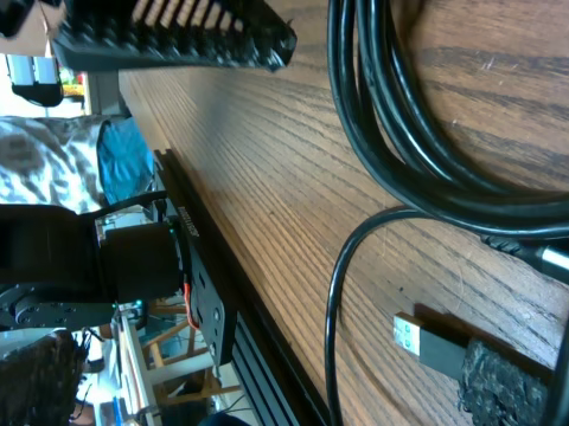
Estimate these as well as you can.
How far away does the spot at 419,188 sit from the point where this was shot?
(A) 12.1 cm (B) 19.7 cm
(A) 12.1 cm
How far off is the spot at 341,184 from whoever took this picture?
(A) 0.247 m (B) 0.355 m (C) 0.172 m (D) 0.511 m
(C) 0.172 m
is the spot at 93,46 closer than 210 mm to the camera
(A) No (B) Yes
(B) Yes
